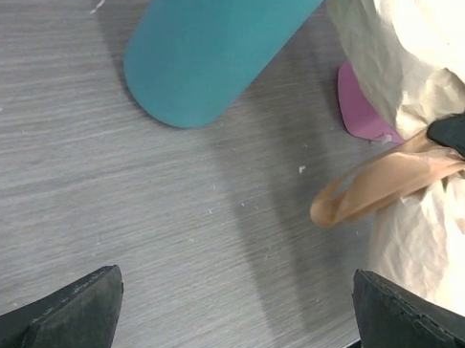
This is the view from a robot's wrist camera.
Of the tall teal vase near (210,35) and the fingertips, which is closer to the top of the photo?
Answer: the tall teal vase near (210,35)
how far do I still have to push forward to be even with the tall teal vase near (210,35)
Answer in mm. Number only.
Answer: 167
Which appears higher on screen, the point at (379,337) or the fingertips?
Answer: the fingertips
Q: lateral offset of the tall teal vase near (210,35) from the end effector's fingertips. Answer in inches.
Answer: left: 0.6
